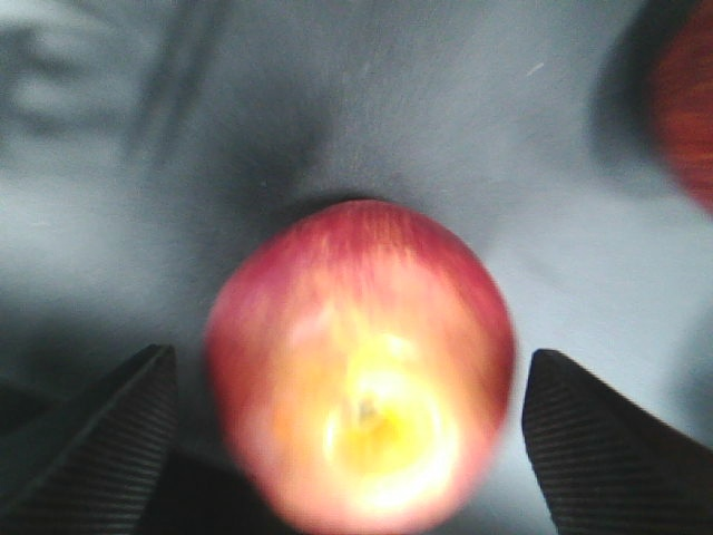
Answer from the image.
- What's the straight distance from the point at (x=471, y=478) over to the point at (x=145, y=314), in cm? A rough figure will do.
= 12
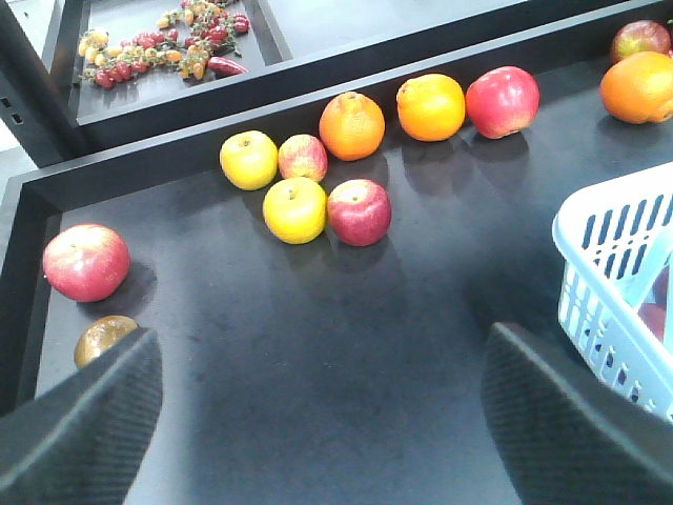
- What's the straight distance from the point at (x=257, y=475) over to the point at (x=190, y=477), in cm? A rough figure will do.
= 6
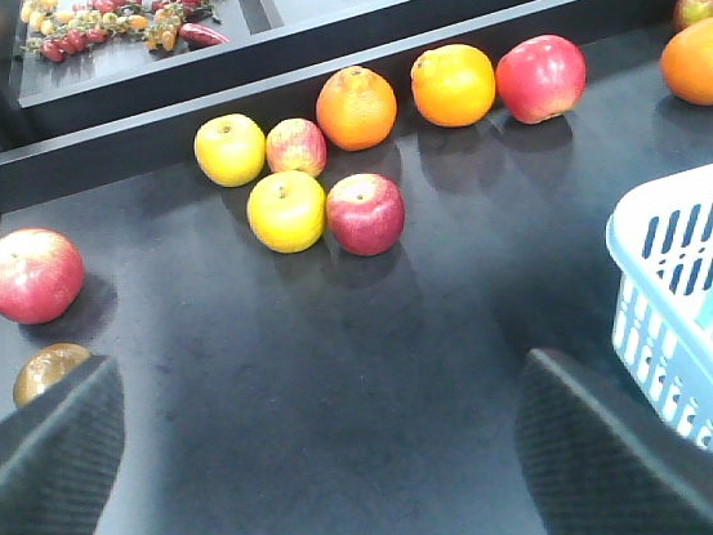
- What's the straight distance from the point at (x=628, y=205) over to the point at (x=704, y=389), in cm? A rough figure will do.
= 13
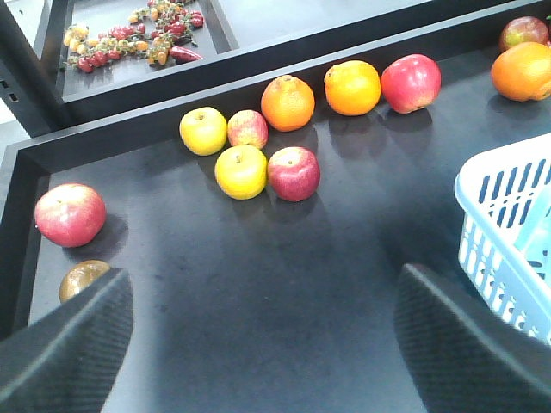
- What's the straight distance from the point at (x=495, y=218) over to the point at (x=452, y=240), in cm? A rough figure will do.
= 7
